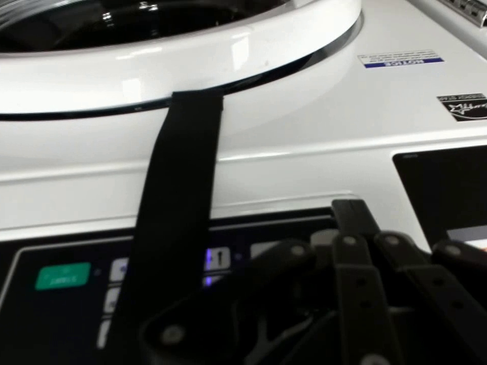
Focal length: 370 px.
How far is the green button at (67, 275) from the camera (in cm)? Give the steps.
Physical size ≈ 2.4 cm
Edge pixels: (36, 279), (89, 273)
Size in pixels = √((89 − 36)² + (279 − 273)²) = 53 px
Depth = focal length × physical size / size in pixels = 370 × 2.4 / 53 = 16.8 cm
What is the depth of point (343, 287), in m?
0.10
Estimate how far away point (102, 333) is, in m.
0.16
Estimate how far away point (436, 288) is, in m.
0.09
